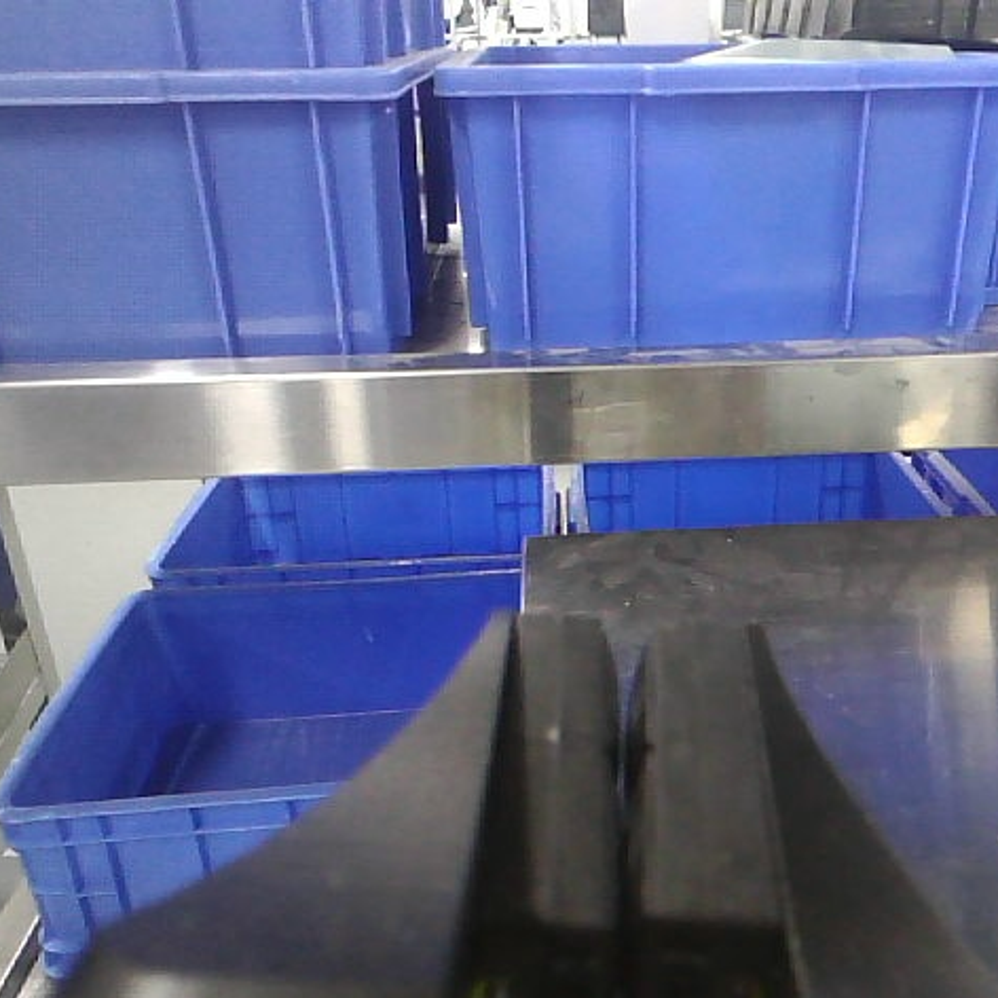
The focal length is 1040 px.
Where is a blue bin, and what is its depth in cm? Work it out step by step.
Pixel: (654, 199)
Opposite edges: (738, 62), (738, 341)
Apparent span = 341 - 62 = 279 px
True span ≈ 16.1 cm
Distance from the camera = focal length · true span / apparent span = 1040 · 16.1 / 279 = 60.0 cm
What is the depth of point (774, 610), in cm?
54.7
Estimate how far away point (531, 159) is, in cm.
59.9
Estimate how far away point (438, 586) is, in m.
1.206
